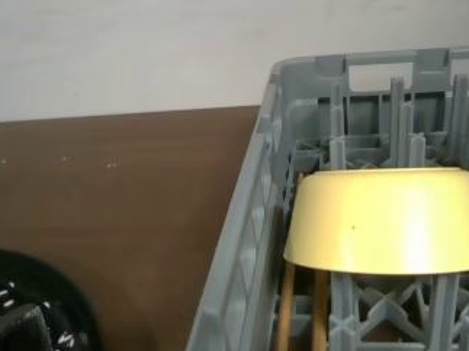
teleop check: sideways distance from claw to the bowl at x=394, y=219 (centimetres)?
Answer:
It comes to 5.8 centimetres to the right.
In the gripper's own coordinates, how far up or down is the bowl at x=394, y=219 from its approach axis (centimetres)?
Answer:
You'd move 4.7 centimetres down.
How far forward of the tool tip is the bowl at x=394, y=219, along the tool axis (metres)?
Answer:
0.119 metres along the approach axis.
